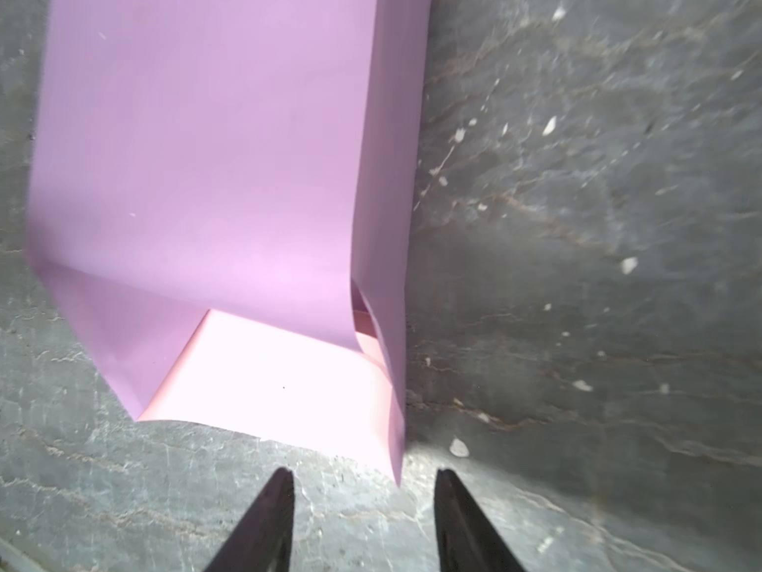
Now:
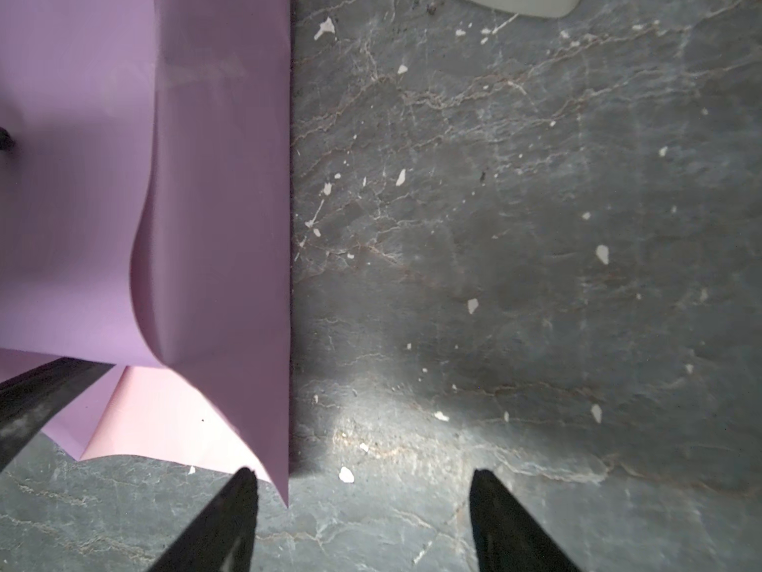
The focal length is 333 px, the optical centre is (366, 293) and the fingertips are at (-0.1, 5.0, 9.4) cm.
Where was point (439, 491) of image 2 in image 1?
[575, 470]
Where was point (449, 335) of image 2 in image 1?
[598, 296]
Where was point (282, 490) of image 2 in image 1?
[395, 462]
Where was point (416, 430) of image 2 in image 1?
[550, 400]
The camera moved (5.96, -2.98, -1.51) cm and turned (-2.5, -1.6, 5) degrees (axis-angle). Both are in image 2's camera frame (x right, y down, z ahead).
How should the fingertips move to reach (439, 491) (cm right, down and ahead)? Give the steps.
In image 1: (575, 470)
Lens distortion: small
Corrected for the turn = (575, 470) rotated by (2.5, 1.6, -5) degrees = (598, 436)
Parallax in x = 598 - 439 = 159 px
Pixels from centre = 598 - 366 = 232 px
Depth = (focal length * move right - pixels from centre * move ahead) / parallax = (333 * 5.96 - 232 * (-1.51)) / 159 = (1984.68 - (-350.32)) / 159 = 2335 / 159 = 14.7 cm
Right of the camera ≈ 3.2 cm
Down from the camera ≈ 8.2 cm
From the fingertips = (right, down, depth) - fingertips = (3.2, 8.2, 14.7) - (-0.1, 5.0, 9.4) = (3.3, 3.2, 5.3) cm
Between the fingers? no
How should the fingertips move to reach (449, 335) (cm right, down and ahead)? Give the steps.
In image 1: (598, 296)
Lens distortion: small
Corrected for the turn = (598, 296) rotated by (2.5, 1.6, -5) degrees = (611, 260)
Parallax in x = 611 - 449 = 162 px
Pixels from centre = 611 - 366 = 245 px
Depth = (focal length * move right - pixels from centre * move ahead) / parallax = (333 * 5.96 - 245 * (-1.51)) / 162 = (1984.68 - (-369.95)) / 162 = 2354.63 / 162 = 14.5 cm
Right of the camera = (x - centre x) * depth / focal length = (449 - 366) * 14.5 / 333 = 3.6 cm
Down from the camera = (y - centre y) * depth / focal length = (335 - 293) * 14.5 / 333 = 1.8 cm
From the fingertips = (right, down, depth) - fingertips = (3.6, 1.8, 14.5) - (-0.1, 5.0, 9.4) = (3.7, -3.2, 5.1) cm
Between the fingers? no
